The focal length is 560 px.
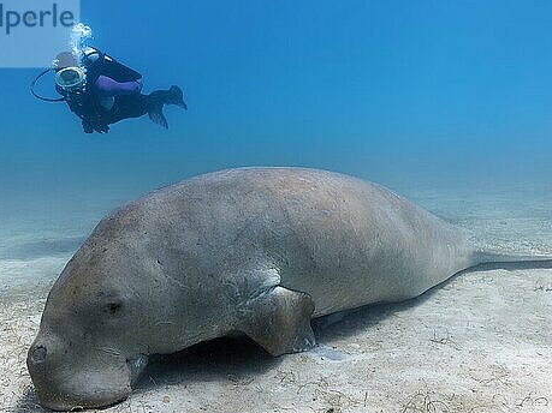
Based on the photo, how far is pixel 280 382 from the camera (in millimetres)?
4067

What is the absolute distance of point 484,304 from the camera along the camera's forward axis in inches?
238

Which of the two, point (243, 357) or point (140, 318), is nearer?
point (140, 318)

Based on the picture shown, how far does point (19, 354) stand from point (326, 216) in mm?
3021

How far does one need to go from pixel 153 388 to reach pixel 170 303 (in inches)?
24.3

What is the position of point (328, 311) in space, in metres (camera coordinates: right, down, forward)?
(0.49, 0.97, 5.14)

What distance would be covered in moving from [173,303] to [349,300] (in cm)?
192

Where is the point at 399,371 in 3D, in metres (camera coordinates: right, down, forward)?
(0.93, 1.25, 4.20)

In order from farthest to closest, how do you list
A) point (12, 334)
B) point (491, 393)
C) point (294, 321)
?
1. point (12, 334)
2. point (294, 321)
3. point (491, 393)

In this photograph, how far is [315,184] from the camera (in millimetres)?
5485

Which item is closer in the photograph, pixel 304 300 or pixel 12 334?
pixel 304 300

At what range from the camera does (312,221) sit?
16.4 feet

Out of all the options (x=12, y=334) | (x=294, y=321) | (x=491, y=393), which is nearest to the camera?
(x=491, y=393)

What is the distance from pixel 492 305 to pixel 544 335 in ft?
3.29

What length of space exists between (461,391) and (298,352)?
1.34 meters

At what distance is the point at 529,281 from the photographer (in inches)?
273

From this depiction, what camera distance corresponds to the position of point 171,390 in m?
3.92

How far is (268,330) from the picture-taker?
4.31 metres

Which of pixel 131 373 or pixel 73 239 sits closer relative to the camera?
pixel 131 373

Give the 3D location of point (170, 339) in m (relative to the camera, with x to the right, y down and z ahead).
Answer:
(-0.78, 0.97, 4.04)

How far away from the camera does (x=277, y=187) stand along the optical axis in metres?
5.10

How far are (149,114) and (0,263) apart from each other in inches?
243

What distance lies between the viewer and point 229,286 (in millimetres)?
4224
